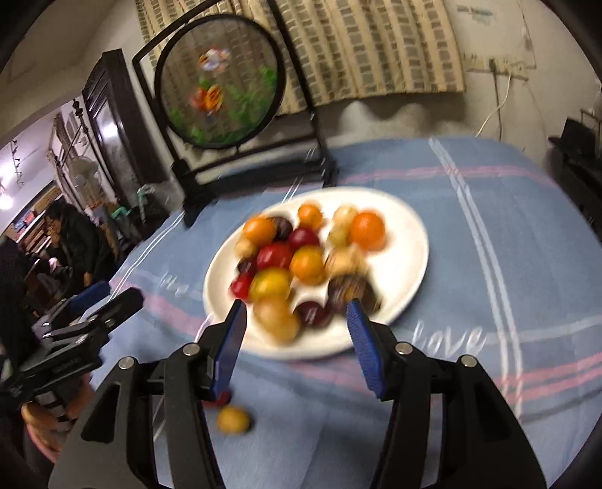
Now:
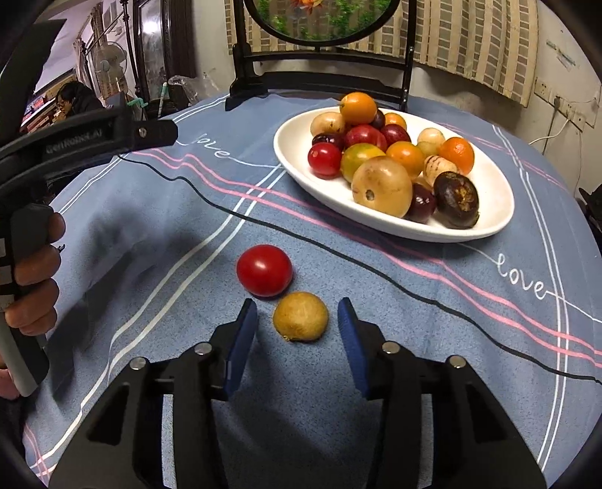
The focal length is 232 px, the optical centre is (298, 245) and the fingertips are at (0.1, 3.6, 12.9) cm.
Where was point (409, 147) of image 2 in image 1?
[308, 253]
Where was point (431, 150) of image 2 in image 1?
[340, 236]
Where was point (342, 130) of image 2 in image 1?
[254, 253]
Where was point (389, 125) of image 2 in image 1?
[295, 230]
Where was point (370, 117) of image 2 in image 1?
[270, 237]
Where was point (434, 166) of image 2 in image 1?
[329, 268]
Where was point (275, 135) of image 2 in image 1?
[205, 277]
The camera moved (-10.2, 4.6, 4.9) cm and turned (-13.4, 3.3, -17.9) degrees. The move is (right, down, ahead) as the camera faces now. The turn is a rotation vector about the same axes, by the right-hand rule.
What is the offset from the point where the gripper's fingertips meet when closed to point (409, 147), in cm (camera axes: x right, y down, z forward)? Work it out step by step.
Match in image 1: (308, 253)
Lens distortion: too large to triangulate
Depth ≈ 17.7 cm
Right of the camera ≈ 10.0 cm
Down from the camera ≈ -8.8 cm
Offset = (right, down, depth) - fingertips = (10.0, -8.8, 17.7) - (0.1, 3.6, 12.9) = (9.9, -12.4, 4.8) cm
Between the fingers? no
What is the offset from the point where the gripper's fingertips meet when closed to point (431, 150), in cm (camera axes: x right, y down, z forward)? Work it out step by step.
Match in image 1: (340, 236)
Lens distortion: too large to triangulate
Depth ≈ 21.0 cm
Right of the camera ≈ 14.8 cm
Down from the camera ≈ -10.6 cm
Offset = (right, down, depth) - fingertips = (14.8, -10.6, 21.0) - (0.1, 3.6, 12.9) = (14.7, -14.2, 8.1) cm
Between the fingers? no
